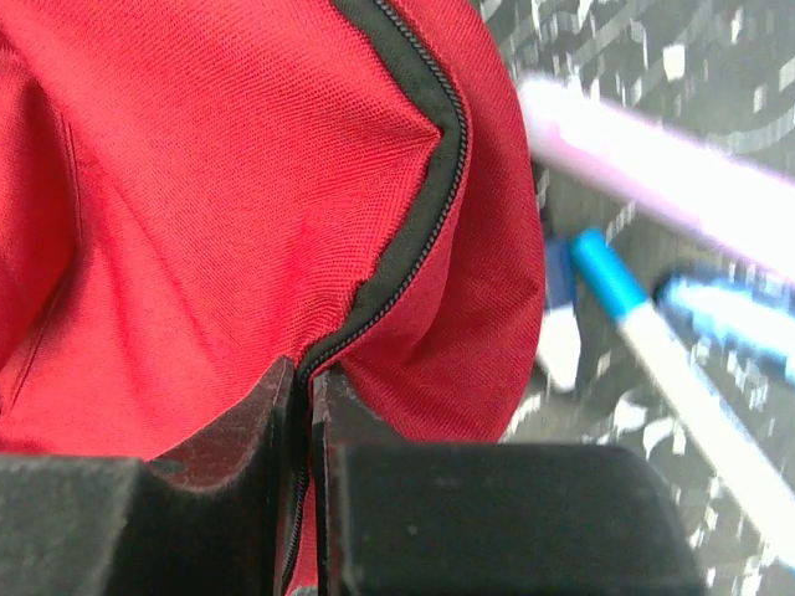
- If the gripper needs to reach the light blue cap seen at 615,286, does it go left or right from the camera's viewpoint?
a) right b) left
- a) right
- If this photo were flipped vertically, which side would the light blue cap seen at 615,286 be on, right or left?
a) right b) left
- a) right
- Starting from the middle of the photo, should the arm slide right or left to avoid the red bag seen at 194,189?
a) right b) left
- a) right
